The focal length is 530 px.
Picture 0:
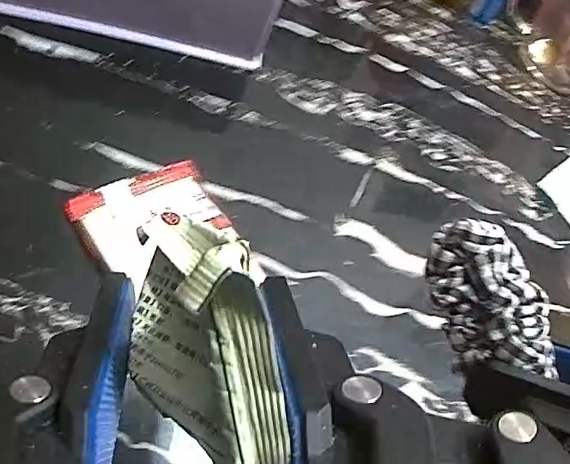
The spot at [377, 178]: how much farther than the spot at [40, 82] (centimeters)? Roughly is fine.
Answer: 5
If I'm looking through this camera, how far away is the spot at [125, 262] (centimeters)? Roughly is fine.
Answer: 20
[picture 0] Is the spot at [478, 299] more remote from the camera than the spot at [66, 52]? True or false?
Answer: false
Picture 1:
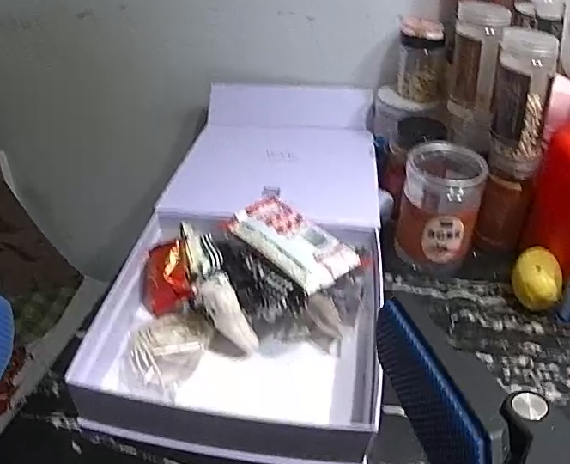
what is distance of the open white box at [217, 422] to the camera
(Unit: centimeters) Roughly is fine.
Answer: 35
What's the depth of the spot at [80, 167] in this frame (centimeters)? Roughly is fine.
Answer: 88
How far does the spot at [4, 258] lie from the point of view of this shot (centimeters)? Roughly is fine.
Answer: 86
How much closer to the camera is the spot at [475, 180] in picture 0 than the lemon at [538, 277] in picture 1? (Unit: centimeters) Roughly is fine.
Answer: 16
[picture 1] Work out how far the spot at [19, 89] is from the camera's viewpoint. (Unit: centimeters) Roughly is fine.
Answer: 81
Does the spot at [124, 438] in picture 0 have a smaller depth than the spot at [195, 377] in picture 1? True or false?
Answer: true
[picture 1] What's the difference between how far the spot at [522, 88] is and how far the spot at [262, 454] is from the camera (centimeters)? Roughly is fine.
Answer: 8
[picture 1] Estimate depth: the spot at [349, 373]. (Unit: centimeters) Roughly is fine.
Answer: 44
